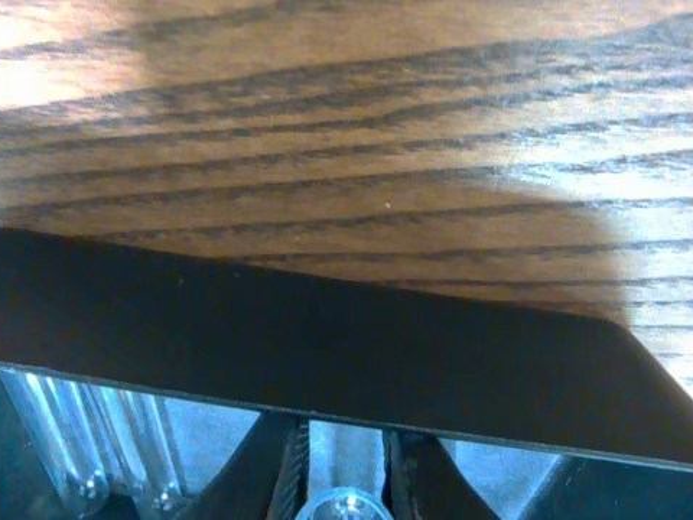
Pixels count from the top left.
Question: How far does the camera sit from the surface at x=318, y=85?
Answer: 8.8 cm.

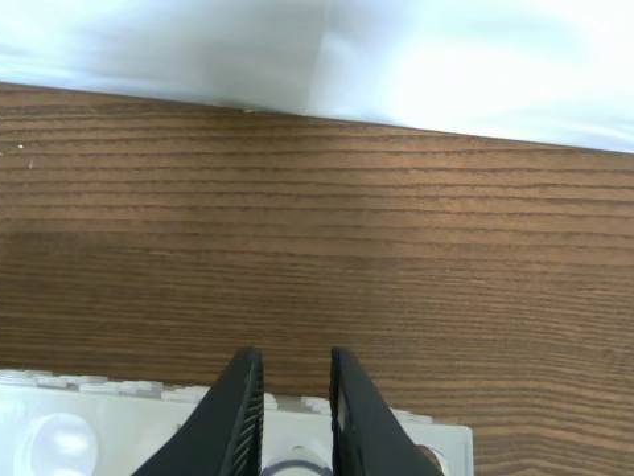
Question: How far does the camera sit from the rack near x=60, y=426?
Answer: 9.8 cm.

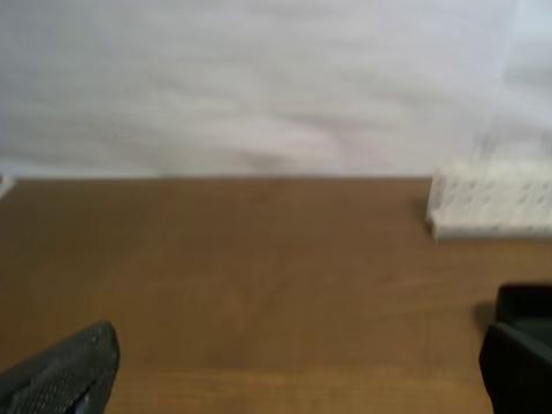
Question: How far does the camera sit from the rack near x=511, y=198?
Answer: 43.8 cm.

